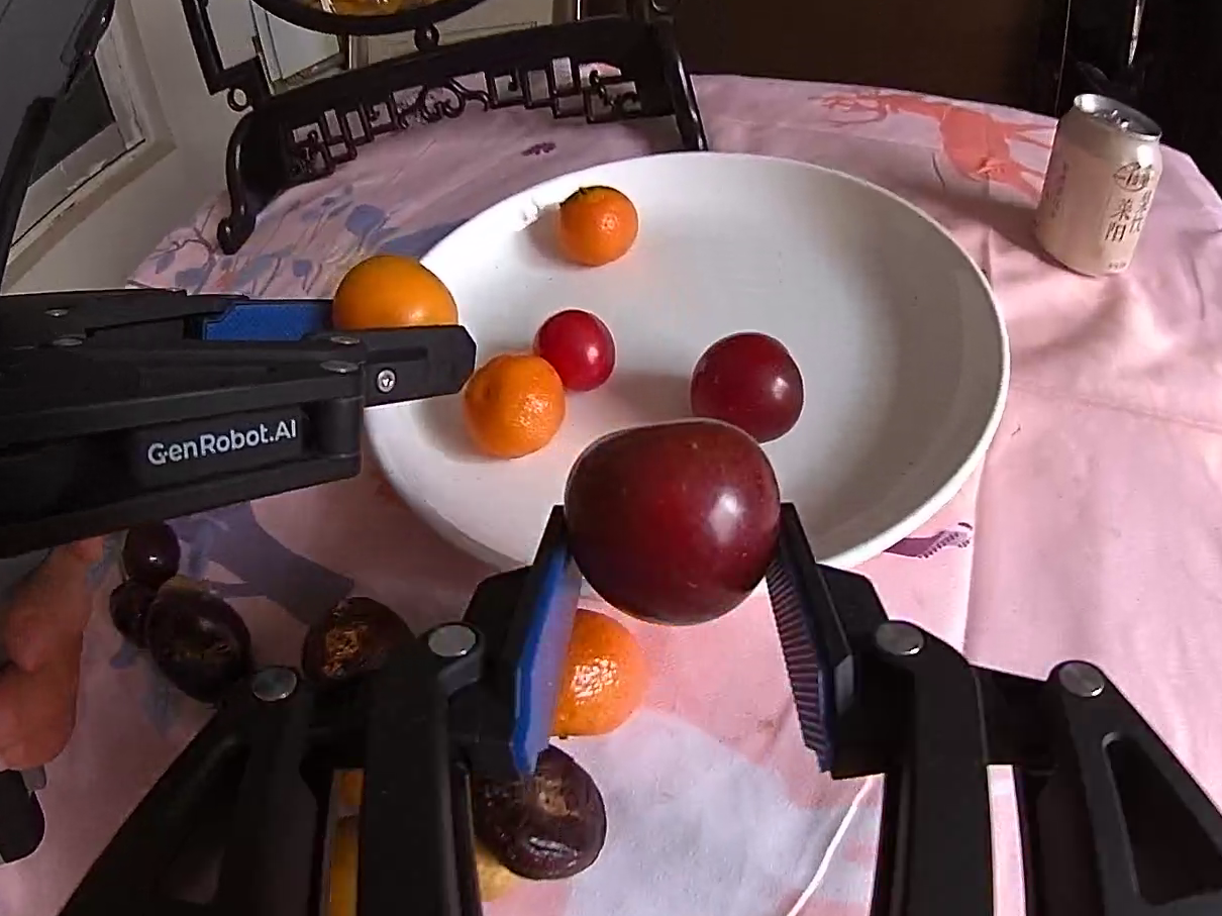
**Give me the direct distance from the small red tomato at (572, 337) to the mandarin at (594, 218). I need it in cm. Spell it out.**
Eight centimetres.

**How wide is the mandarin at (594, 218) from the gripper's point of view? I need it in cm. Spell it out.**
Four centimetres.

**Between the white plate at (891, 328) and the drink can at (1104, 169), what's the distance? I need it in cm. Spell it out.**
Fifteen centimetres.

**From the camera's point of view, is the small red tomato at (572, 337) or the mandarin at (594, 218) farther away?**
The mandarin.

